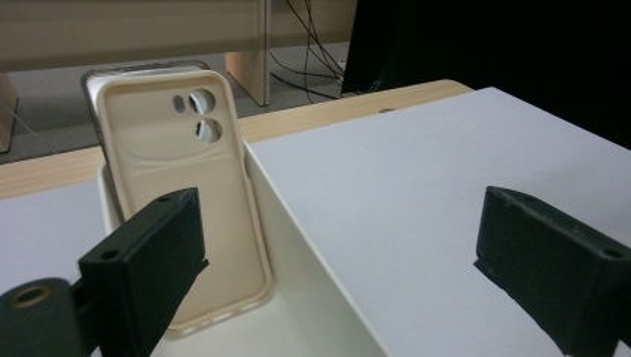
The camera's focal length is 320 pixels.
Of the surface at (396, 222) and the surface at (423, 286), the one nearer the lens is the surface at (423, 286).
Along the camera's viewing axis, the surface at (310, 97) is 195.3 cm out.
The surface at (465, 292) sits 26.8 cm from the camera.
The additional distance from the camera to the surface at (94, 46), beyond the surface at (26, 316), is 127.4 cm.
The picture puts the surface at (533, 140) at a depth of 48.2 cm.
